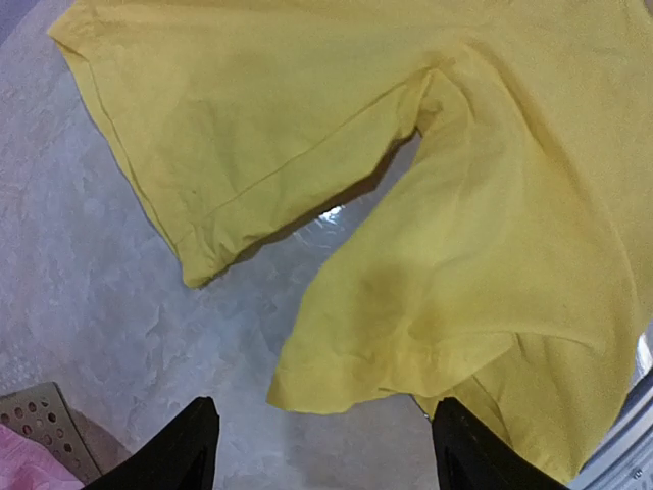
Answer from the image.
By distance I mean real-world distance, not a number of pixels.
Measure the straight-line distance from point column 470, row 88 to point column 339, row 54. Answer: 0.083m
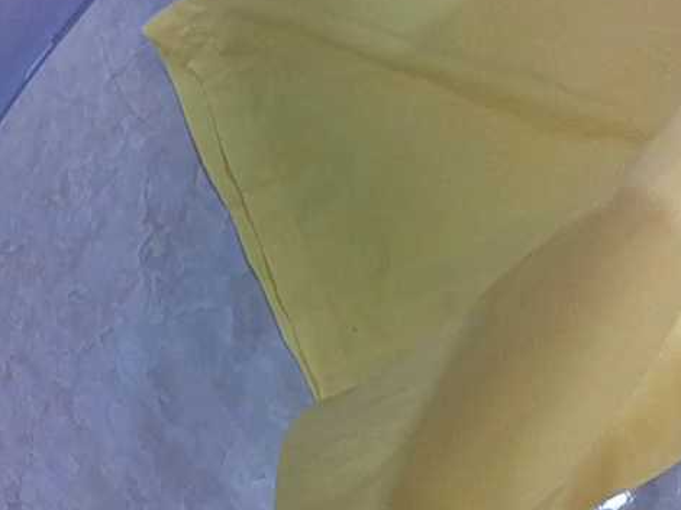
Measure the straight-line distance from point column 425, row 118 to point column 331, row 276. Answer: 0.103m
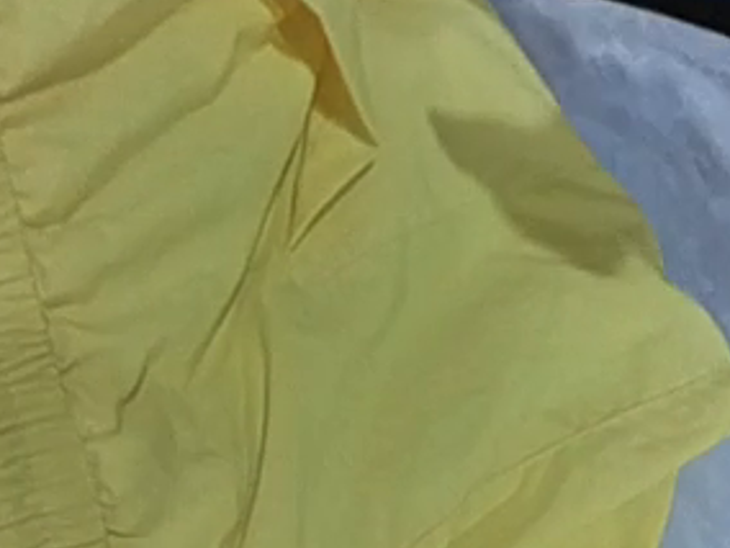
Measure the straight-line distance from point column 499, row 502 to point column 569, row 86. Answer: 0.200m
